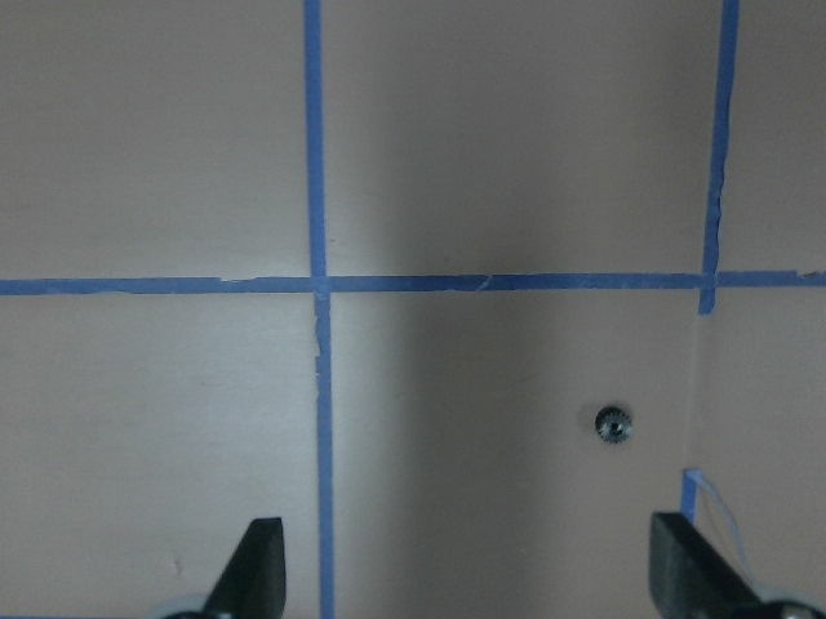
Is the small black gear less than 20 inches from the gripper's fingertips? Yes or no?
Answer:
yes
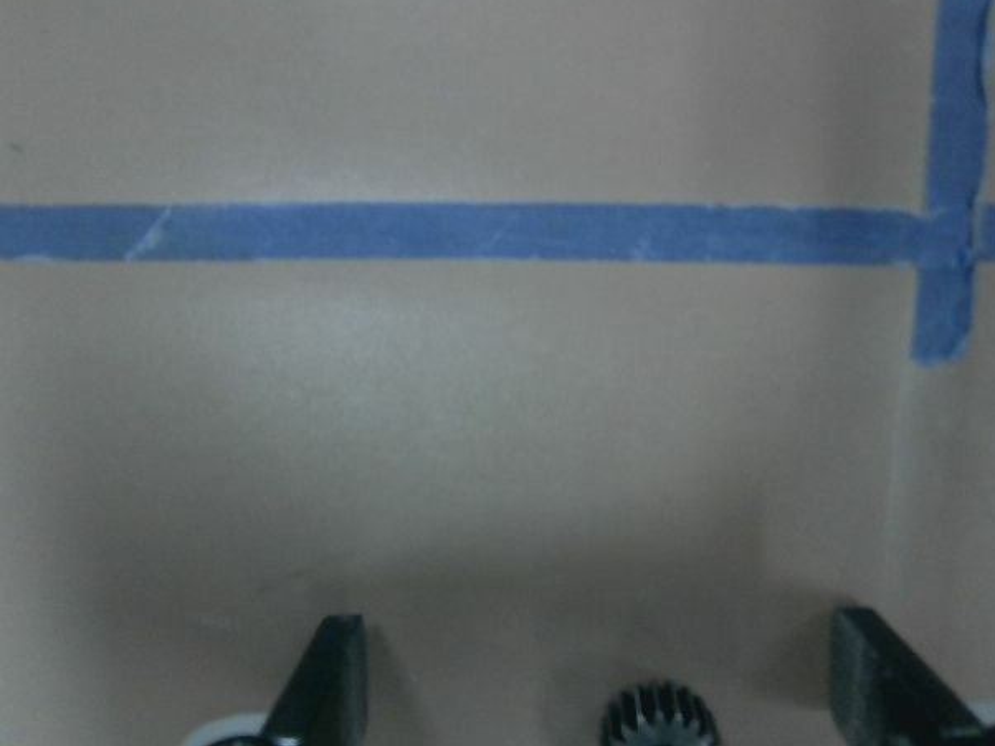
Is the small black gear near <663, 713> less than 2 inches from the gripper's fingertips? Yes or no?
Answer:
yes
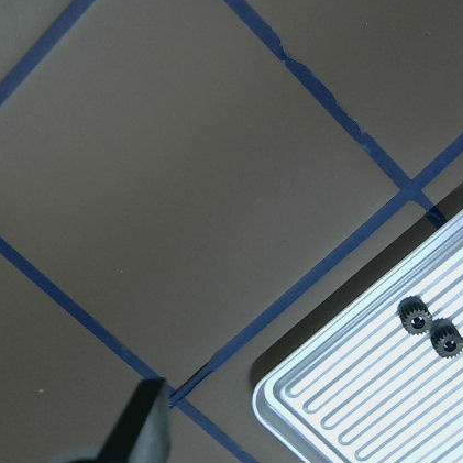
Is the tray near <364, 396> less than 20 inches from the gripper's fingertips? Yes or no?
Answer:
yes
